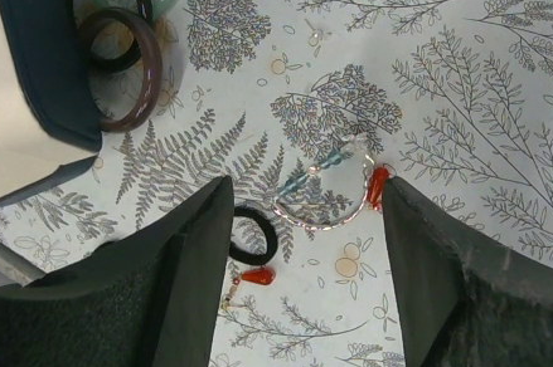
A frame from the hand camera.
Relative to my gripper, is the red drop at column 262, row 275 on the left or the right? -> left
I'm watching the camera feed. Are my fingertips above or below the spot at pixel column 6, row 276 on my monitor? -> above
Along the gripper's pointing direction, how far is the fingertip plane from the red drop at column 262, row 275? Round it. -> 4 centimeters
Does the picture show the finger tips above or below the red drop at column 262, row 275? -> above
